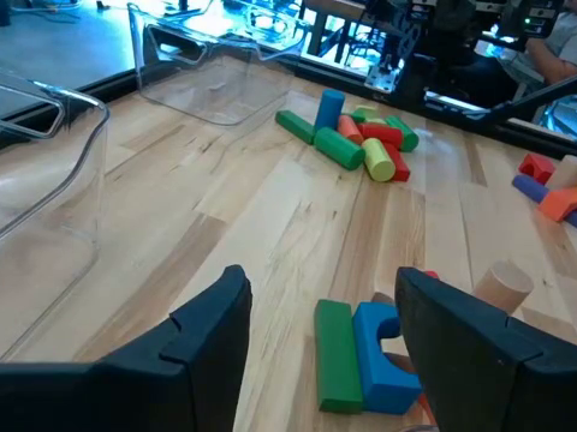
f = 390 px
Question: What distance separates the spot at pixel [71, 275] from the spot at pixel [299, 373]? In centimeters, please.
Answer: Estimated: 16.8 centimeters.

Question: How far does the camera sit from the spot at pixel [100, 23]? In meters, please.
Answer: 3.573 meters or so.

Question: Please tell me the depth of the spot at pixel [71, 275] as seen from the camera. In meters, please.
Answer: Estimated at 0.264 meters.

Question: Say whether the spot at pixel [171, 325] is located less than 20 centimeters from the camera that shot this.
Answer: yep

